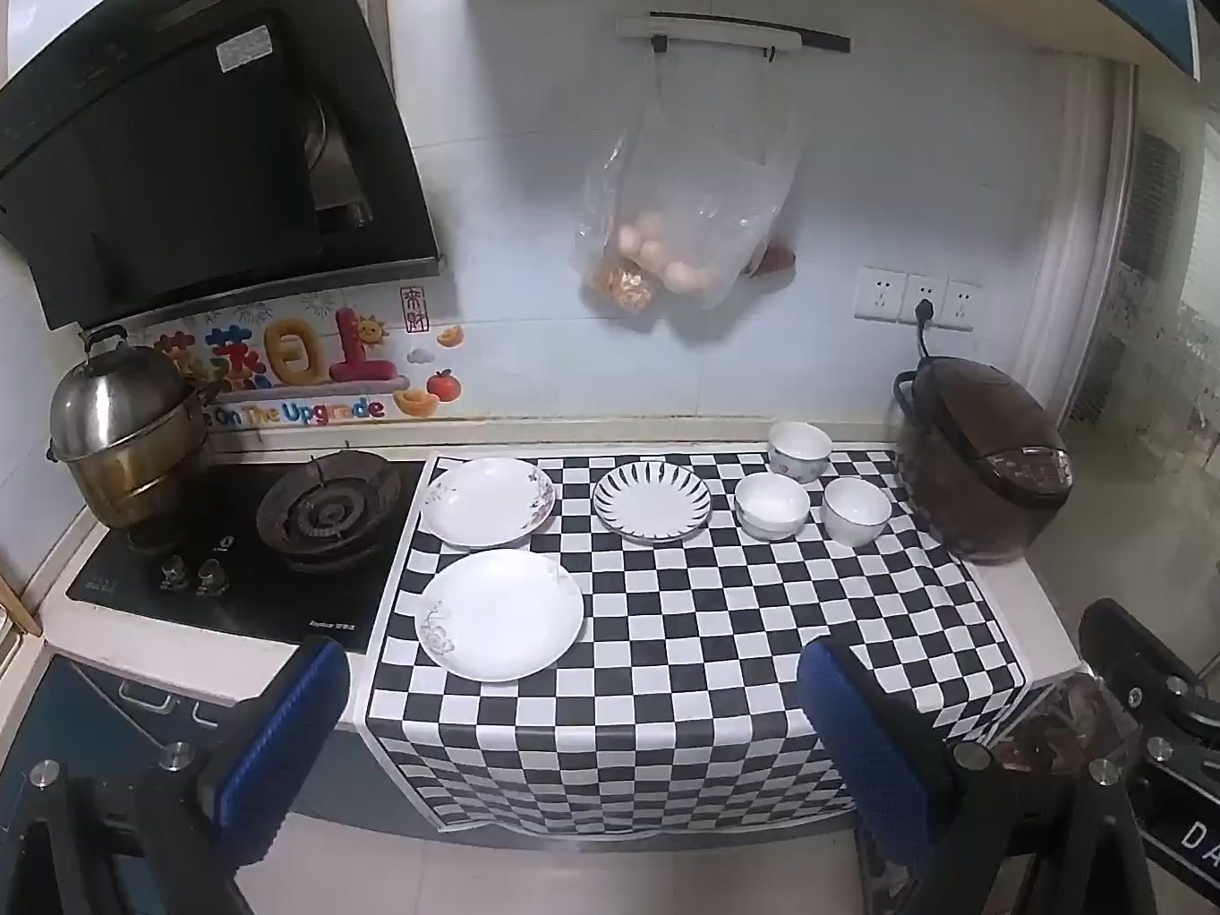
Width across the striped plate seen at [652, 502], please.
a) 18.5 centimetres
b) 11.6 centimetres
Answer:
a)
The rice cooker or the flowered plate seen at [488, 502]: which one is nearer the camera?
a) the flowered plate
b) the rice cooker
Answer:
b)
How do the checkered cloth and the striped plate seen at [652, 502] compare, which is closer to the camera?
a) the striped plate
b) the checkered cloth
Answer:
b)
